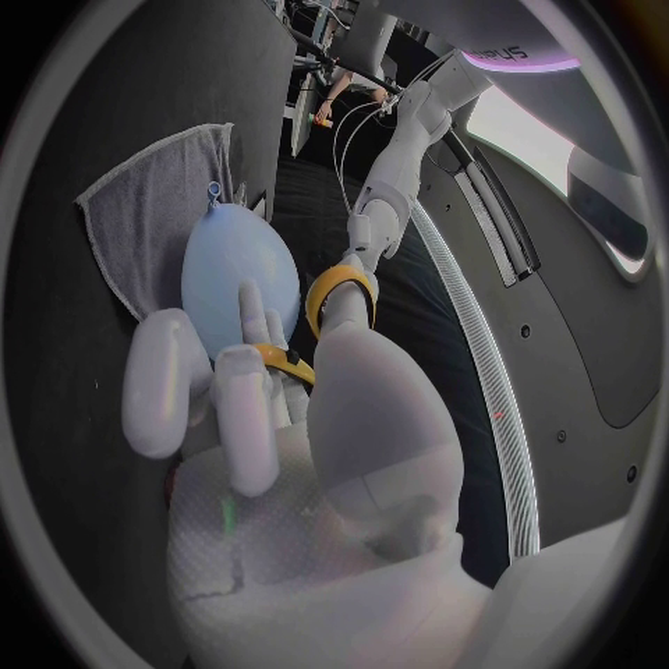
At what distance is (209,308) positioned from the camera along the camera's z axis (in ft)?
0.599

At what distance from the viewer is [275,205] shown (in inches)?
55.55

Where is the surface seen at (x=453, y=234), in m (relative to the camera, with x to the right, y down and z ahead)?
(1.308, -0.831, 1.613)

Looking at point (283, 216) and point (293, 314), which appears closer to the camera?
point (293, 314)

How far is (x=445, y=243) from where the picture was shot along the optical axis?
1714 millimetres

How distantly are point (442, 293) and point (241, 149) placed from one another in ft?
6.029

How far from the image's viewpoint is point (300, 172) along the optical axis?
1.963 metres

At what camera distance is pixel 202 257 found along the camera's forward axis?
17.0 centimetres

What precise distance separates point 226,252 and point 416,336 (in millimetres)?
1232

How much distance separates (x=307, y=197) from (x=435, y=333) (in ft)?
4.982

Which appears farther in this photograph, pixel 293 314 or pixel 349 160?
pixel 349 160

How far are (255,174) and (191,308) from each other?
0.409m

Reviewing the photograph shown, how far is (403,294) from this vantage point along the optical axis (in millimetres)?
1357

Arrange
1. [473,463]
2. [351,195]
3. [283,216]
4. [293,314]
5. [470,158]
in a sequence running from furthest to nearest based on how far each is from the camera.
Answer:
[351,195], [283,216], [473,463], [470,158], [293,314]

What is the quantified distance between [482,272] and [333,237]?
130.2 cm

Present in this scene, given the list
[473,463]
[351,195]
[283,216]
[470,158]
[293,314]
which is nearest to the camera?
[293,314]

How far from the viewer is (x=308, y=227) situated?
137.5 cm

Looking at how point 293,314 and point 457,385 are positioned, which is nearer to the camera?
point 293,314

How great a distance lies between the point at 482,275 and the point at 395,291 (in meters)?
0.844

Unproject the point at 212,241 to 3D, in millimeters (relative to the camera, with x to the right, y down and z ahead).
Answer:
(-124, -79, 169)

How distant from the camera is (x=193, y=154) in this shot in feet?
0.537

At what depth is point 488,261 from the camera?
120.9cm

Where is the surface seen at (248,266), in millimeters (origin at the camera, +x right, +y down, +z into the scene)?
(-86, -57, 186)
